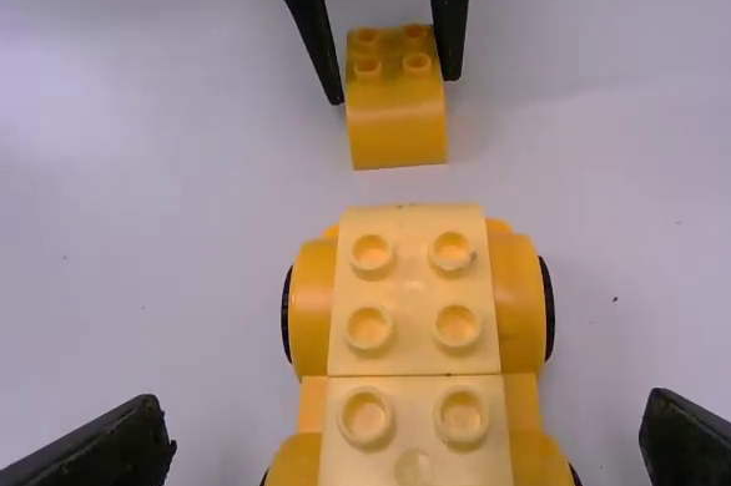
Q1. Compute the displacement from the fingertips to the block at (394, 82) in the end-effector frame. (Unit: meters)
A1. 0.003 left / 0.050 up / 0.092 forward

Q2. The distance from the gripper fingertips to the black wheel at (544, 269) is what (meters)? Just the number.
A2. 0.046

